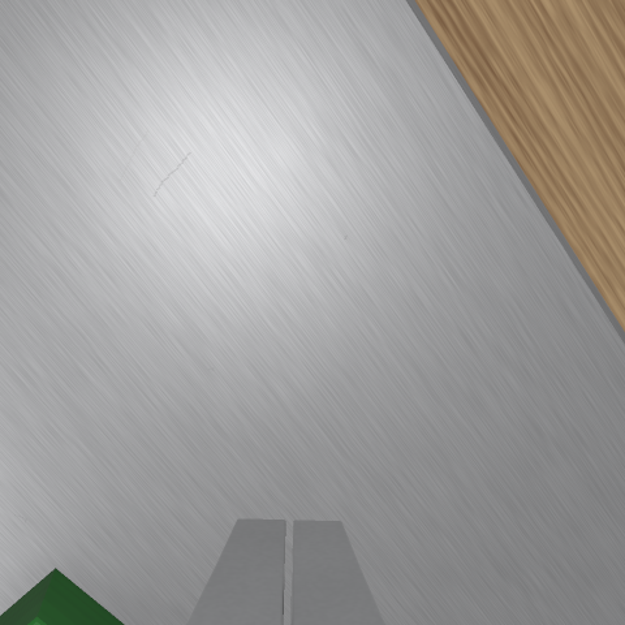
Q1. How far to the side of the end effector does pixel 195,301 lie?
A1. Approximately 2.9 cm left.

Q2. How far to the side of the end effector does pixel 383,335 lie?
A2. Approximately 2.5 cm right.

Q3. I want to know how far pixel 383,335 is from the camera.
A3. Its depth is about 27.9 cm.

Q4. Compute the distance along the gripper's forward axis from the finger tips to pixel 195,301.
A4. I'd say 14.8 cm.

